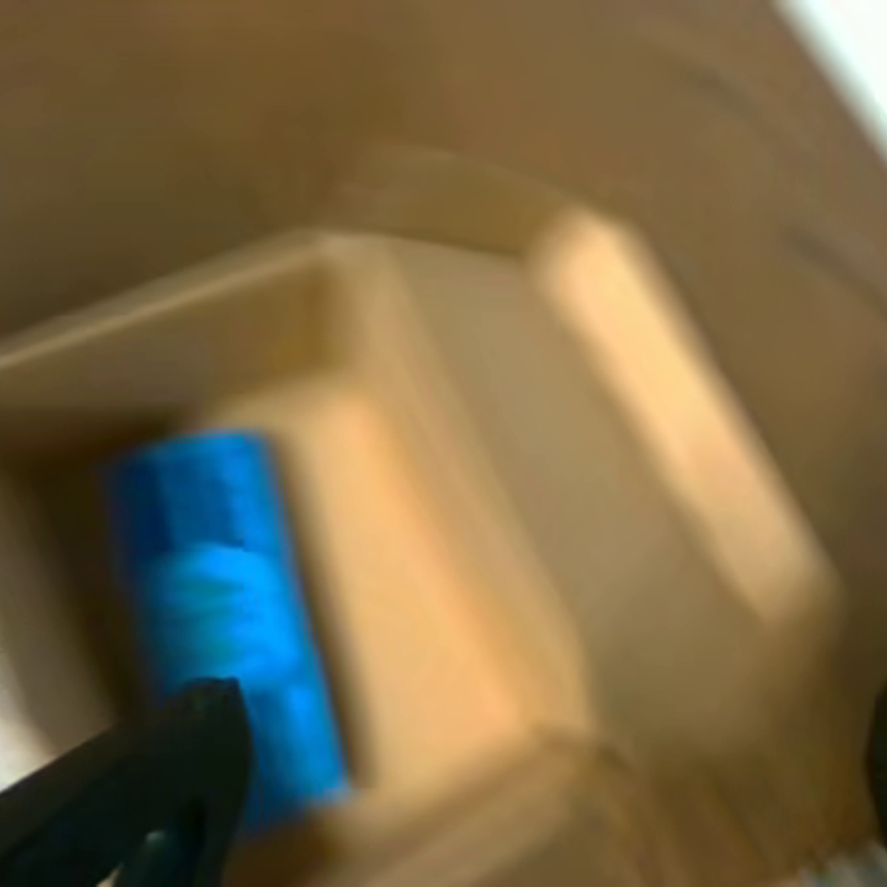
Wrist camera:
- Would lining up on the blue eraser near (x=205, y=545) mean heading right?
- Nope.
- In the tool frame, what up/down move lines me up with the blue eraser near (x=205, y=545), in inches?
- Shift 3.5 in down.
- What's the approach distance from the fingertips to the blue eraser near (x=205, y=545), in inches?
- Close to 7.1 in.
